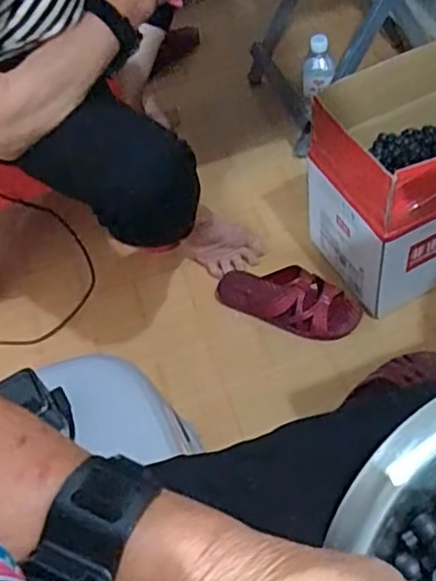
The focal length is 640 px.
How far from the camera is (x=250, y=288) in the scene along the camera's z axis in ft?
3.43

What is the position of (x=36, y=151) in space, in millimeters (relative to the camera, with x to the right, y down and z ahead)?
(-193, -150, 690)

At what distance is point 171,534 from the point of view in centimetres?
27.2

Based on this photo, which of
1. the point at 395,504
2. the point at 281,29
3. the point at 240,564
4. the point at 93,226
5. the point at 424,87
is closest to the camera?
the point at 240,564

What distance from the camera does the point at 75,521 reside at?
0.885ft

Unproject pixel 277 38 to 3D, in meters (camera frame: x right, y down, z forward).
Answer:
(0.132, -0.560, 1.368)

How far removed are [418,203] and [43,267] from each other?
0.70 meters

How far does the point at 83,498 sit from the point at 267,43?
1.27m

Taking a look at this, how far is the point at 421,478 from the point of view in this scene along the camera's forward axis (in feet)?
1.11

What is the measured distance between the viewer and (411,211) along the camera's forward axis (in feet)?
2.68

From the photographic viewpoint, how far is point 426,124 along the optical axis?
1.03 m

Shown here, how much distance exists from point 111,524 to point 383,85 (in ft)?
2.74

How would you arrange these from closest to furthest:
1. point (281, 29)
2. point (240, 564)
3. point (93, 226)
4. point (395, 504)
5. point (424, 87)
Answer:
point (240, 564)
point (395, 504)
point (424, 87)
point (93, 226)
point (281, 29)

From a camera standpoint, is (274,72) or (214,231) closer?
(214,231)

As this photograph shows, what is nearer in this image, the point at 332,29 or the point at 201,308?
the point at 201,308

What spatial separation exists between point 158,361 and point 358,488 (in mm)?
703

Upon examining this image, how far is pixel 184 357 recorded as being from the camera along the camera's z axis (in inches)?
40.29

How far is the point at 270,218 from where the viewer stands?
117.7cm

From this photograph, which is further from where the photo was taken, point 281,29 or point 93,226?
point 281,29

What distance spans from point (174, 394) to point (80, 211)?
1.093 feet

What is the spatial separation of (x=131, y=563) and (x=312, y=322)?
2.430 feet

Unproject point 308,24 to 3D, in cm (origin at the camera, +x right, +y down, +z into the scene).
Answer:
(20.1, -59.2, 136.4)

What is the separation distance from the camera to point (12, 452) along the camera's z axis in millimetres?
284
